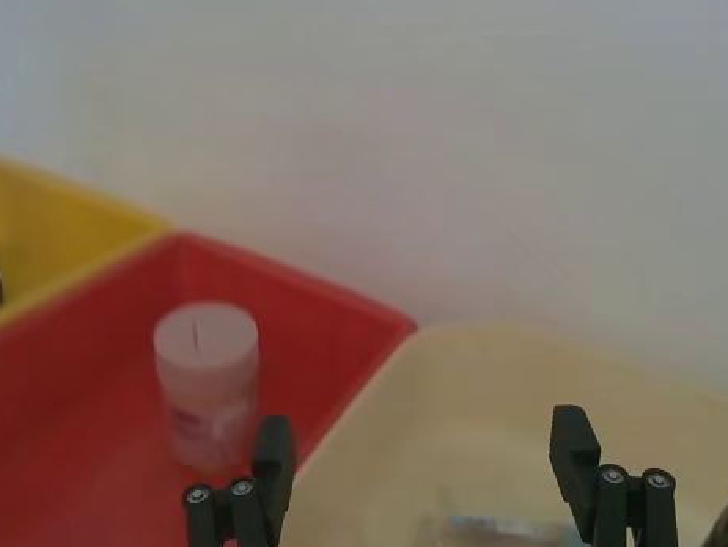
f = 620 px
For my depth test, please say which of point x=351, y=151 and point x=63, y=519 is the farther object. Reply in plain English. The more distant is point x=351, y=151.
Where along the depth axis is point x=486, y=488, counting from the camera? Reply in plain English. Roughly 0.287 metres.
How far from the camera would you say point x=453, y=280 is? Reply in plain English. Looks like 0.374 metres.
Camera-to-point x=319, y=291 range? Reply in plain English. The camera is 0.310 metres from point x=319, y=291.
